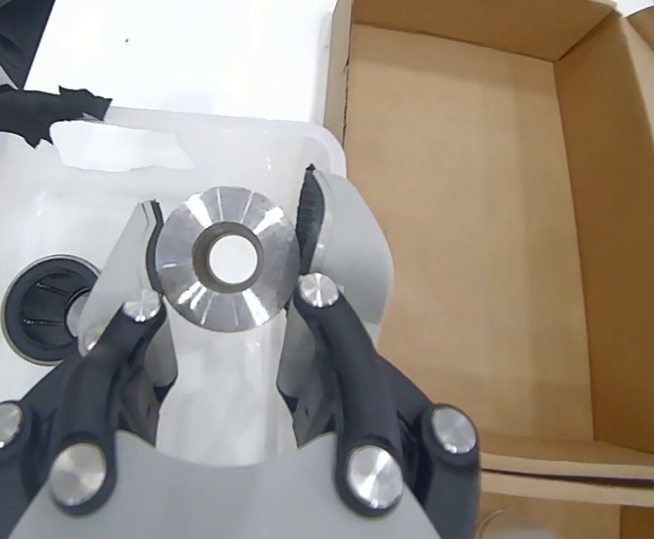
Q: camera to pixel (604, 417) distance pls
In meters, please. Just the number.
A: 0.304
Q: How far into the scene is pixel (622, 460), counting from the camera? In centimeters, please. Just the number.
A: 24.7
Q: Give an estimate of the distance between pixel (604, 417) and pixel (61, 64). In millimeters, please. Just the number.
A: 465
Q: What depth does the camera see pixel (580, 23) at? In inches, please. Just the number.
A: 12.7
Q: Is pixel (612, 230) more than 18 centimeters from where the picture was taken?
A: Yes
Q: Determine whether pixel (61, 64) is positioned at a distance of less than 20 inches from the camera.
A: Yes
